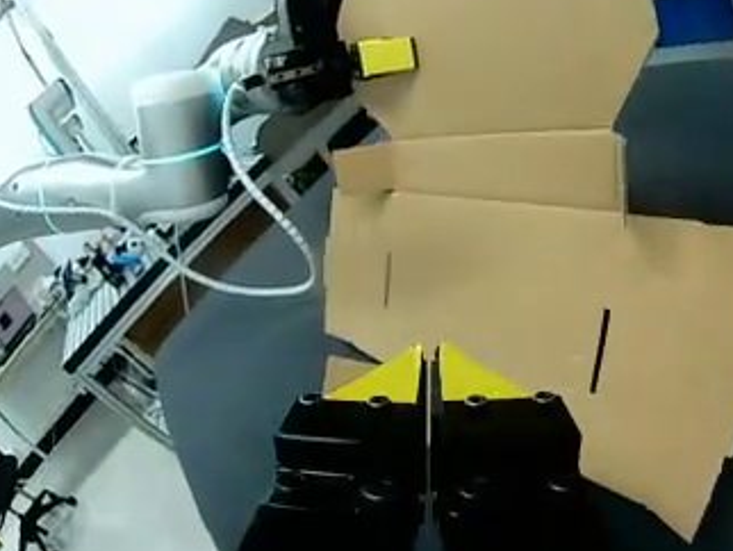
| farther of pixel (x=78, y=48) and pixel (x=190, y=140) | pixel (x=78, y=48) |
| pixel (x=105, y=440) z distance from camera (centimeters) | 259.7 |
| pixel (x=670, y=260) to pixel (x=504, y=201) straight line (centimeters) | 10.5 |
